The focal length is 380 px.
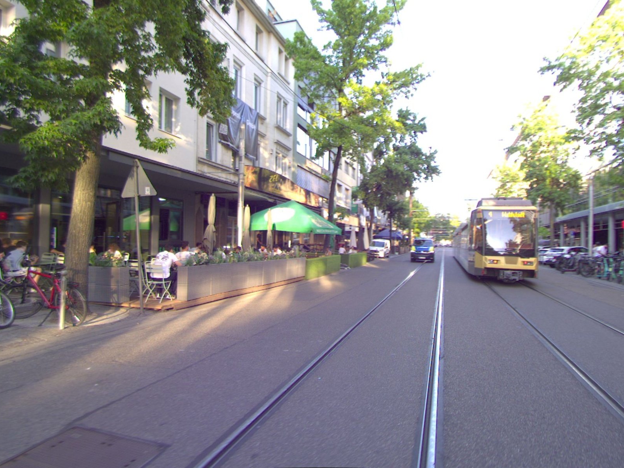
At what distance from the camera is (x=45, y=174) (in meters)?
7.00

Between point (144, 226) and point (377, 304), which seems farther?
point (144, 226)

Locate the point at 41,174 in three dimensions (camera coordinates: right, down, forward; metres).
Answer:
(-4.79, -1.01, 6.95)

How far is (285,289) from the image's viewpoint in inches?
448

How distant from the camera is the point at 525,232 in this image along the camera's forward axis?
732 inches

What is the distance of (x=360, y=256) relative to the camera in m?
26.7

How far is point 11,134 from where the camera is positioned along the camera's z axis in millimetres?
6678

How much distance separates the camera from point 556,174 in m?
29.9

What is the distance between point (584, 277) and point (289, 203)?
1425 cm

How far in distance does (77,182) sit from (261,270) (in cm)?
617

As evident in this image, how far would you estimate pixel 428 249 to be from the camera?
3108 cm

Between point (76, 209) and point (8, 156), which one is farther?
point (8, 156)

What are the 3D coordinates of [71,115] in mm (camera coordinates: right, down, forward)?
(-3825, -1814, 6237)

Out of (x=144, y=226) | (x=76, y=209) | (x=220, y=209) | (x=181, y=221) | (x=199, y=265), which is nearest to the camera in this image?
(x=76, y=209)

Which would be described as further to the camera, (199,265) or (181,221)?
(181,221)

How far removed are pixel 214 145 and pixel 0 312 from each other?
545 inches

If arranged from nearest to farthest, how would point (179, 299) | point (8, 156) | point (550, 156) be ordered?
point (179, 299) → point (8, 156) → point (550, 156)

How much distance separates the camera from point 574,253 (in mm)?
22945

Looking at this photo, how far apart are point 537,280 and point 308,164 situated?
20.2 metres

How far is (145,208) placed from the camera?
15.4m

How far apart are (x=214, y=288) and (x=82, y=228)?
3.36m

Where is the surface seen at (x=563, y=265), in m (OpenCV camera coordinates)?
(16.44, 1.94, 24.58)

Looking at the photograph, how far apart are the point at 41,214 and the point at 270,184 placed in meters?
10.6
